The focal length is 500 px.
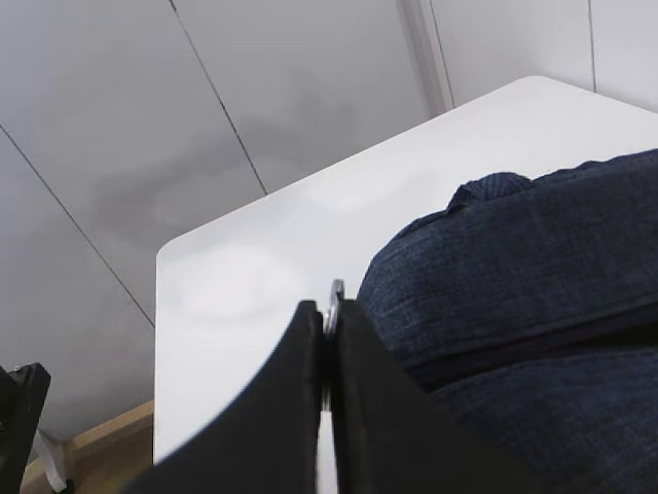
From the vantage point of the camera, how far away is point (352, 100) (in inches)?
43.38

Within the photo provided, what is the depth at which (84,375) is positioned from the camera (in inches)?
50.37

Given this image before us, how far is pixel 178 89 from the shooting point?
1.009 m

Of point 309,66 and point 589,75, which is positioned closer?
point 589,75

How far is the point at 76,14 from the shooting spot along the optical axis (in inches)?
35.43

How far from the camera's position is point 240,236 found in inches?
26.03

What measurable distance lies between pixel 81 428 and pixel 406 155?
1.204 m

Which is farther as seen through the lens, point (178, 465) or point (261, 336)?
point (261, 336)

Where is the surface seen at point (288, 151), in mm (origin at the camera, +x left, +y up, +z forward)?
(97, 173, 1137)

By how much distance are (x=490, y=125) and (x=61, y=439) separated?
135.6 centimetres

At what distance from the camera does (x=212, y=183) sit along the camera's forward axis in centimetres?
113.1

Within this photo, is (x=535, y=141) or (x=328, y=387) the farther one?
(x=535, y=141)

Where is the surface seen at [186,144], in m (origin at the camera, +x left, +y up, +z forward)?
(0.306, 0.177, 1.069)

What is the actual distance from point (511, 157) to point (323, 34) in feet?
1.879

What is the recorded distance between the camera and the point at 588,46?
0.620 metres

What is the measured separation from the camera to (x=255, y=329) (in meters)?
0.499

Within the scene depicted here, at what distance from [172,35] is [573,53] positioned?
2.287 ft

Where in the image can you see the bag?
(514,268)
